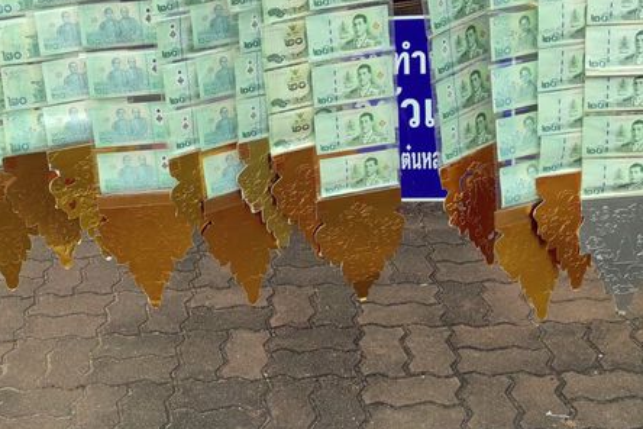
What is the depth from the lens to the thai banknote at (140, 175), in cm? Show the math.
Edges: (97, 176), (170, 170)
Real span across the view ≈ 13.3 cm
Span in the image = √((170 - 97)² + (176 - 170)²) = 73 px
Focal length ≈ 1020 px
Distance from the camera = focal length × real span / span in the image = 1020 × 13.3 / 73 = 185.8 cm
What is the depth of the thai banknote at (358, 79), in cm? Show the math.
Edges: (312, 87), (394, 75)
Real span across the view ≈ 14.6 cm
Span in the image = √((394 - 312)² + (87 - 75)²) = 83 px
Distance from the camera = focal length × real span / span in the image = 1020 × 14.6 / 83 = 179.4 cm
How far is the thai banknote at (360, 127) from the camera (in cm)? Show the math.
Edges: (314, 131), (397, 122)
Real span across the view ≈ 15.0 cm
Span in the image = √((397 - 314)² + (131 - 122)²) = 83 px
Distance from the camera = focal length × real span / span in the image = 1020 × 15.0 / 83 = 184.3 cm
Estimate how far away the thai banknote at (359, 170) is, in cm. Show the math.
Edges: (319, 178), (399, 168)
Real span across the view ≈ 14.7 cm
Span in the image = √((399 - 319)² + (178 - 168)²) = 81 px
Distance from the camera = focal length × real span / span in the image = 1020 × 14.7 / 81 = 185.1 cm
